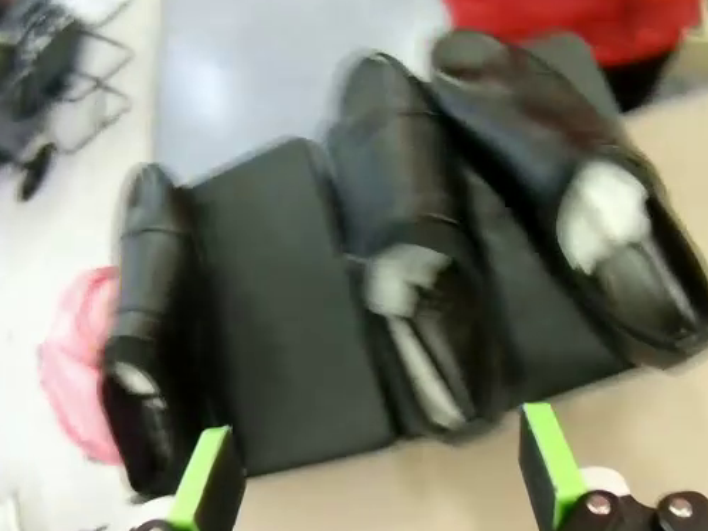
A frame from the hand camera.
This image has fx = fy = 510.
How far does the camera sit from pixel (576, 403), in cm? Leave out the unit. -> 36.5
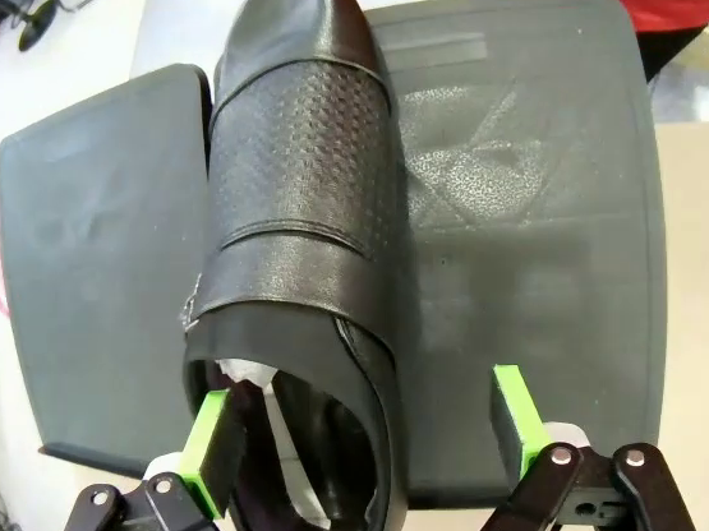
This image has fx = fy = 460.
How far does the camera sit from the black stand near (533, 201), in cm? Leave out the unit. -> 18.9
